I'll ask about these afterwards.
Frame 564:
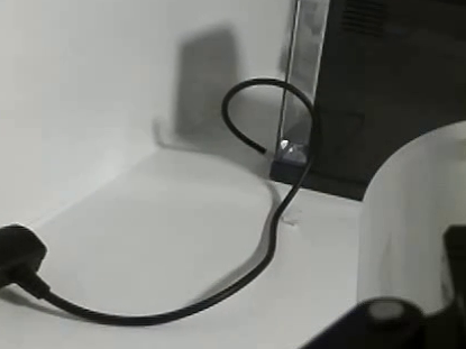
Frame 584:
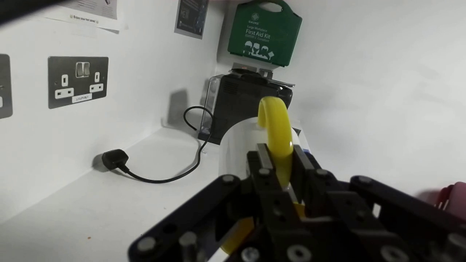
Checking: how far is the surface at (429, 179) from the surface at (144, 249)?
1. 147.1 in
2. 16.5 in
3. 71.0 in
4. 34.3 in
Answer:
3.
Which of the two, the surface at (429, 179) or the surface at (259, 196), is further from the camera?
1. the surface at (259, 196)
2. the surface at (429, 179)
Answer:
2.
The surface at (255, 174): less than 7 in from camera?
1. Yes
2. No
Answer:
1.
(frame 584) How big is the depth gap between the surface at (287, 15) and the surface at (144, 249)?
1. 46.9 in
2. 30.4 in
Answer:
1.
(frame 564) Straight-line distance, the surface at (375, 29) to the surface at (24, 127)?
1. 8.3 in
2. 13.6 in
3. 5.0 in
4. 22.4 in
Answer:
2.
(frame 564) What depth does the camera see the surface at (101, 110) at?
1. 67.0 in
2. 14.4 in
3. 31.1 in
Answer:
3.
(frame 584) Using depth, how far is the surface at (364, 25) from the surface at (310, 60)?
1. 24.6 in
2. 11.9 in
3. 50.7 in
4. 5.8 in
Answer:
2.
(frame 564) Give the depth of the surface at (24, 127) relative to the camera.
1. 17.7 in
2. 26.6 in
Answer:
2.
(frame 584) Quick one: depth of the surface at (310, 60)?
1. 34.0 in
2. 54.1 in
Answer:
2.
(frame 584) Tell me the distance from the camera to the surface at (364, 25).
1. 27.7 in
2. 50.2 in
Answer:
2.
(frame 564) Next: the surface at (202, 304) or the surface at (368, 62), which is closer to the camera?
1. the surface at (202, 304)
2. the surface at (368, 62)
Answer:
1.
